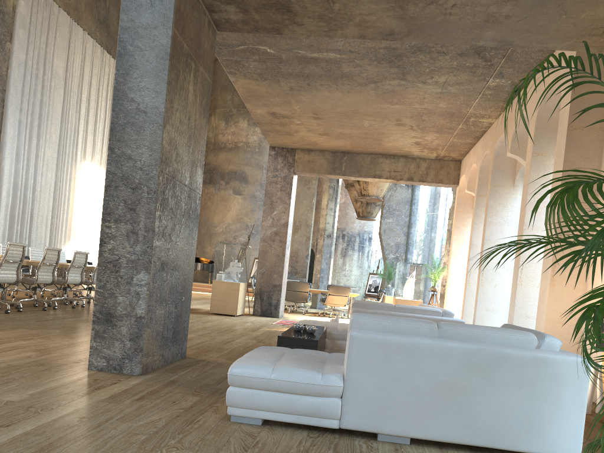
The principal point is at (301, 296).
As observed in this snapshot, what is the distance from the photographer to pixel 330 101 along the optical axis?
8.44 meters

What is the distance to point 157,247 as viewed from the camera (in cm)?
420

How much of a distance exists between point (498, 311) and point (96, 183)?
16.2 m

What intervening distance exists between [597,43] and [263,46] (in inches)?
153

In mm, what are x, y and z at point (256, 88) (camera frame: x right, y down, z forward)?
(-723, -3297, 8200)

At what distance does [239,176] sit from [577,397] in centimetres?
2388

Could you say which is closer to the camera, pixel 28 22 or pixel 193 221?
pixel 193 221

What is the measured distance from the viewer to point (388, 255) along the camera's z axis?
17871mm

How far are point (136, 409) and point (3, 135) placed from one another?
14.4 meters

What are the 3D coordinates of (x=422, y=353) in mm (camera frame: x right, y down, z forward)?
(686, 322, 2962)

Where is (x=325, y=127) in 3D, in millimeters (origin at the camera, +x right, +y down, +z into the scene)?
(456, -3223, 9892)

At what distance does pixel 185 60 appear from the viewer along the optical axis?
4.38 metres

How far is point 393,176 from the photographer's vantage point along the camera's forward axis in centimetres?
1146

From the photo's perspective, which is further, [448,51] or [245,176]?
[245,176]

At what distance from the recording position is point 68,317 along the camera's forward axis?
7.67 metres

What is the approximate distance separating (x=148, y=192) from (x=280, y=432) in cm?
223

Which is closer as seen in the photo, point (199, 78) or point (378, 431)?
point (378, 431)

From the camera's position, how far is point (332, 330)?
20.6 ft

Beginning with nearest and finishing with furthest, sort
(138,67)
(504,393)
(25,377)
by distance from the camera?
(504,393) → (25,377) → (138,67)

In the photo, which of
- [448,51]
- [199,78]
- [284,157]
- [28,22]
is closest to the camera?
[199,78]

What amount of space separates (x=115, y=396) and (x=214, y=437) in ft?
3.32

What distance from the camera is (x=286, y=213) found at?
1172 cm

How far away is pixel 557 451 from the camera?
2900 millimetres
